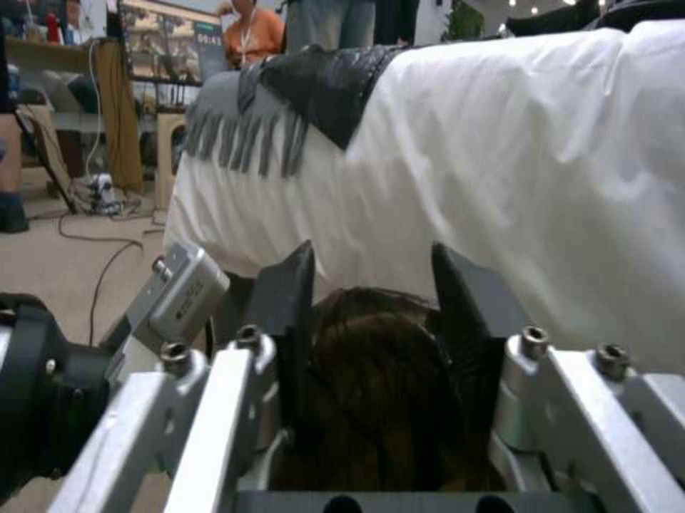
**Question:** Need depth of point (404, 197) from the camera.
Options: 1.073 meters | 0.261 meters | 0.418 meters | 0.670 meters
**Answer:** 0.418 meters

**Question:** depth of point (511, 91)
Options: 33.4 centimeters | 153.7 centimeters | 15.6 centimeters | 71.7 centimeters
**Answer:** 33.4 centimeters

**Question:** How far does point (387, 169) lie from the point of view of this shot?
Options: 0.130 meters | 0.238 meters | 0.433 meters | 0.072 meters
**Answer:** 0.433 meters

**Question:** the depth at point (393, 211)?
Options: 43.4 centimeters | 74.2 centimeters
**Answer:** 43.4 centimeters

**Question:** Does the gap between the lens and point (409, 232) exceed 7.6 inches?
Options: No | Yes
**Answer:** Yes

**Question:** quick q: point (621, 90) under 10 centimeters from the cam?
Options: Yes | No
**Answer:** No

